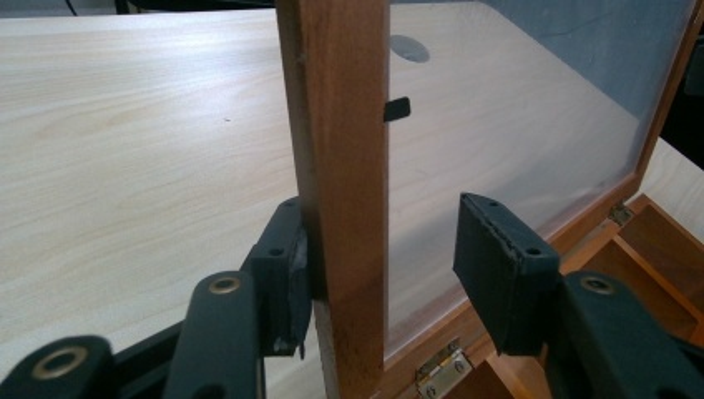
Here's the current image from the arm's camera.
Q: The spot at pixel (216, 248) nearer to the lens than the brass hinge at (437, 374)?
A: no
Q: Do you think the spot at pixel (425, 250) or the spot at pixel (367, 83) is closer to the camera? Reply in plain English.
A: Closer: the spot at pixel (367, 83)
Q: What depth would a depth sensor at the camera report for the spot at pixel (678, 285)? Roughly is fine. Reply in plain English.
A: It's roughly 231 mm from the lens.
Q: Which object lies further away from the lens, the spot at pixel (98, 296) or the spot at pixel (239, 110)? Reply in plain English.
A: The spot at pixel (239, 110) is the farther one.
Q: Camera distance of the spot at pixel (268, 57)? Roughly is fine. Reply in plain English.
A: I'd say 302 mm.
